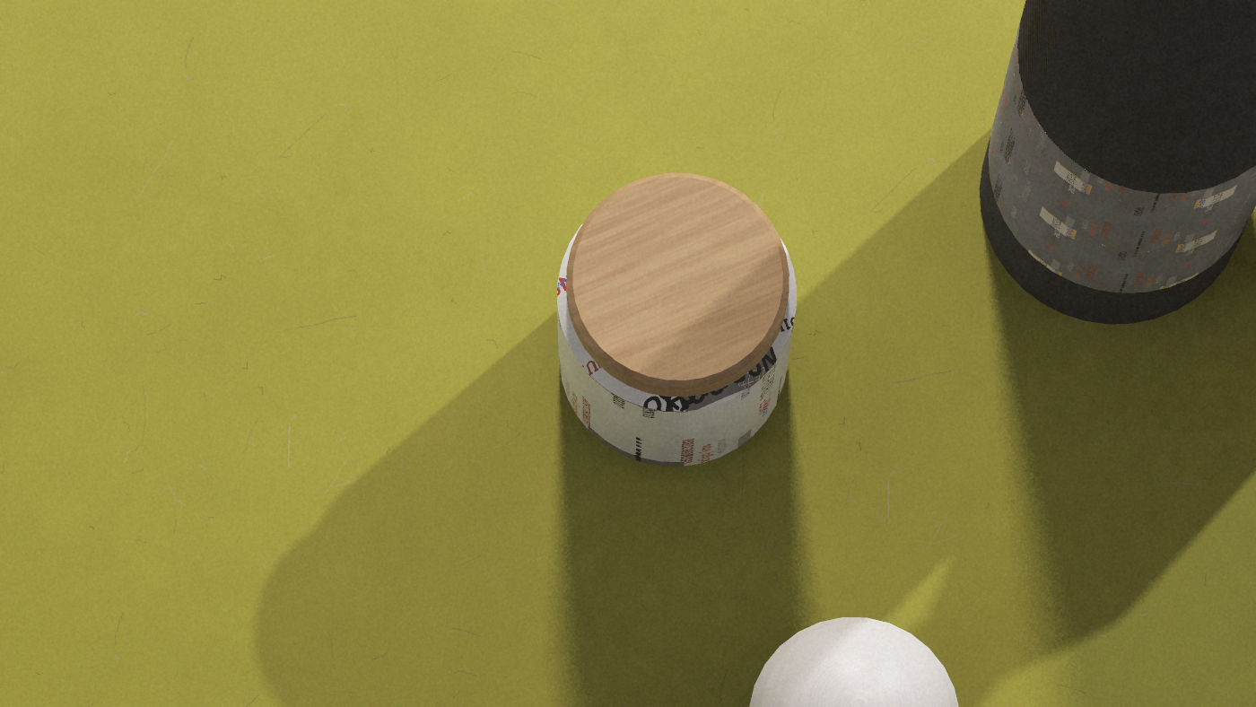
Judging from the image, how far is the jar at (675, 319) from point (1103, 313)?
[A] 0.30 metres
[B] 0.17 metres
Answer: [B] 0.17 metres
Point (474, 64) is how far from the camera?
[A] 1.67 metres
[B] 0.78 metres
[C] 7.74 metres
[D] 3.60 metres
Answer: [A] 1.67 metres
Tell me how far into the scene point (771, 687) sits, measured from the camera.
[A] 1.57 metres
[B] 2.80 metres
Answer: [A] 1.57 metres
What's the camera depth reading for the jar at (675, 319)?
[A] 0.83 metres
[B] 1.54 metres
[C] 2.87 metres
Answer: [B] 1.54 metres
